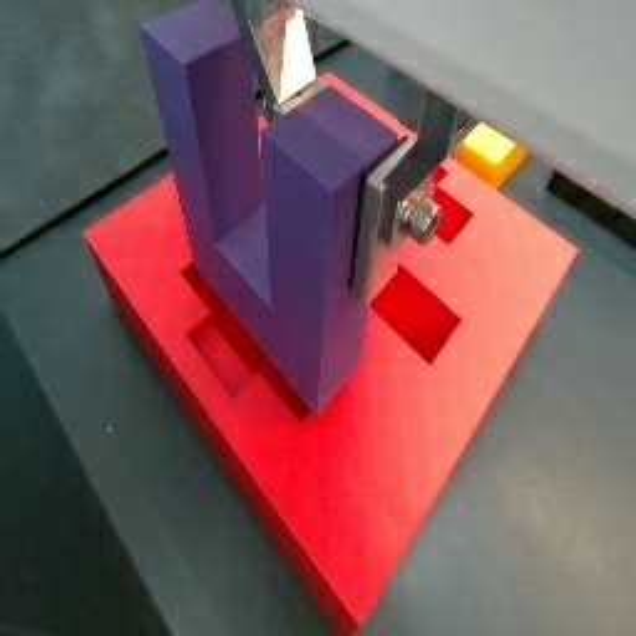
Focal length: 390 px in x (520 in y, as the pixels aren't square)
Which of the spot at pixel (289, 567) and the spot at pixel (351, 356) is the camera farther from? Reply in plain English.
Seen from the camera, of the spot at pixel (289, 567) and the spot at pixel (351, 356) the further one is the spot at pixel (289, 567).
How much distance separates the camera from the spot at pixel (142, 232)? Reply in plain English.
The range from the camera to the spot at pixel (142, 232) is 9.7 inches.
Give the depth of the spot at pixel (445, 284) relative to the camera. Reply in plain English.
In camera coordinates, the spot at pixel (445, 284) has a depth of 9.3 inches.
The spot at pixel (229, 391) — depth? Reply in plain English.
The estimated depth of the spot at pixel (229, 391) from the camera is 8.3 inches.
